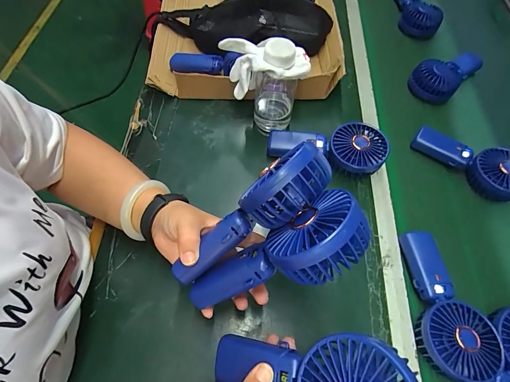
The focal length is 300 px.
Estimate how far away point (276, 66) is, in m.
0.40
